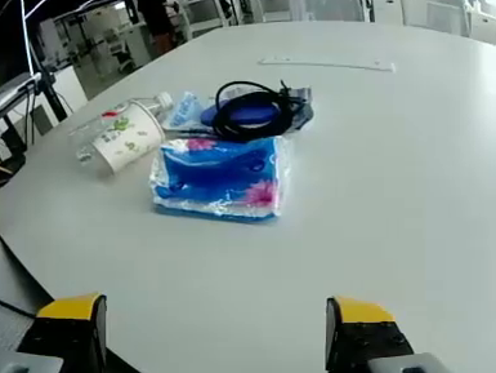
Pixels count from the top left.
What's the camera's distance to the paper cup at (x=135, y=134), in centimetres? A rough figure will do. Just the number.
34
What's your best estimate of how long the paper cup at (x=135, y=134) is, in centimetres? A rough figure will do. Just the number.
9
